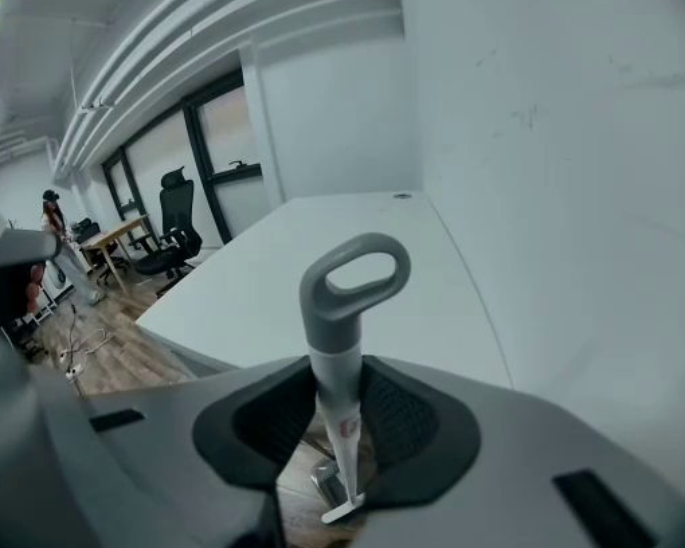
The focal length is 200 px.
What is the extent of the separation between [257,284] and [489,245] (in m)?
0.39

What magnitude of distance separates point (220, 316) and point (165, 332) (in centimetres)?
10.9

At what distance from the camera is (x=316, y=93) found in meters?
0.98

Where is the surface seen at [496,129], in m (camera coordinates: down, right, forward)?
(-0.169, 0.187, 0.174)

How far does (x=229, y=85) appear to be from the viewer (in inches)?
45.19

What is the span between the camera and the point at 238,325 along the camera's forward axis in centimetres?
28.6

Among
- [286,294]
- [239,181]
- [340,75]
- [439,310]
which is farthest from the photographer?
[239,181]

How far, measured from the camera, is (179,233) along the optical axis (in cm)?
148.8

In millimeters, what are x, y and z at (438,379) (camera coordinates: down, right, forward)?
(43, 39, 74)

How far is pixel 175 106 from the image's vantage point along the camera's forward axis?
1310 millimetres

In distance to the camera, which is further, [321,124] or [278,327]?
[321,124]

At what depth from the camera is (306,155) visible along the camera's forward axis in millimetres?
1233

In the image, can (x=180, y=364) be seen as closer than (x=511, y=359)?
No

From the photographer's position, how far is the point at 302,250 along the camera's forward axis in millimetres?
463

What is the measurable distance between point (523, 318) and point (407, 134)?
1246 millimetres

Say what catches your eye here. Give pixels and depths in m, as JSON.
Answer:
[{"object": "broom", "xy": [335, 328], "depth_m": 0.075}]

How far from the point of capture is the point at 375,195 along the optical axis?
0.81 metres

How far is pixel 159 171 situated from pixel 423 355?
316.4 cm
